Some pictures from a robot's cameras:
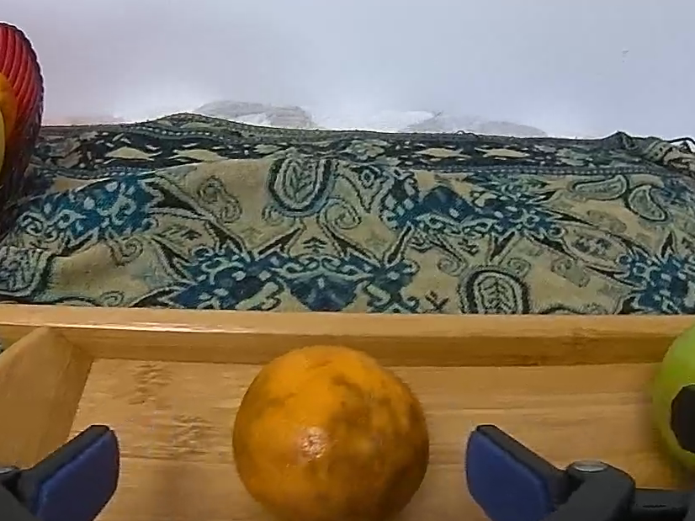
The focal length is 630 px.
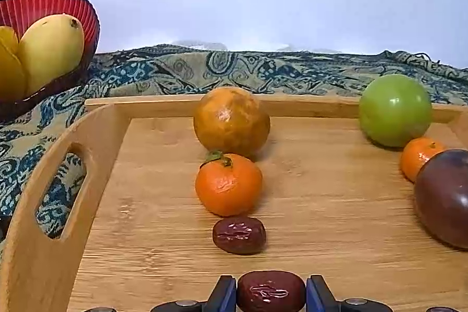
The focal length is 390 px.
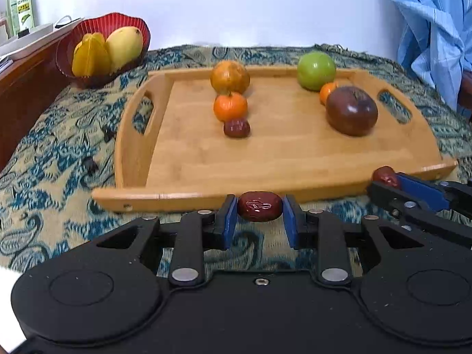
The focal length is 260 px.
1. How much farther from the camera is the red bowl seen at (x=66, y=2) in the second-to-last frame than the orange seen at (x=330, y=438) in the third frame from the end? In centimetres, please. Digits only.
28.6
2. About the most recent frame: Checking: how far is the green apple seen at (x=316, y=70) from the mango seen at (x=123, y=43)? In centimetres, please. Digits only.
35.0
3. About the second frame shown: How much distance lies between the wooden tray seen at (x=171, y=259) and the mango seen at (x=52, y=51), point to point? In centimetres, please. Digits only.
29.4
